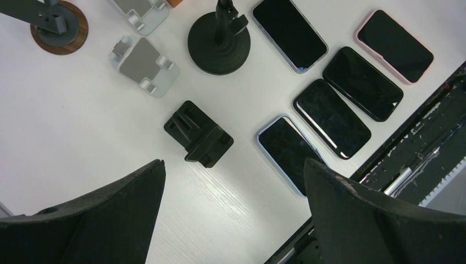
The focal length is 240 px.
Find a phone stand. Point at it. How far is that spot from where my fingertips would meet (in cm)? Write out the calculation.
Where the fingertips would meet: pixel (233, 162), depth ≈ 14.9 cm
Phone stand: pixel (218, 39), depth ≈ 40.4 cm
Forward = object depth − fingertip depth = 40.4 − 14.9 = 25.5 cm
Right of the fingertips ≈ -2.8 cm
Down from the fingertips ≈ -17.7 cm
Total distance = √(forward² + right² + down²) = √(25.5² + (-2.8)² + (-17.7)²) = 31.2 cm
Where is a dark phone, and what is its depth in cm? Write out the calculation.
Location: (326, 112)
Edges: (305, 89), (359, 149)
Apparent size = √((359 − 305)² + (149 − 89)²) = 81 px
Physical size ≈ 14.9 cm
Distance = focal length × physical size / apparent size = 240 × 14.9 / 81 = 44.1 cm
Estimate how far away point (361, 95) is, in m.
0.439
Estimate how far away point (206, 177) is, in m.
0.433
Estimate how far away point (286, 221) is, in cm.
44.2
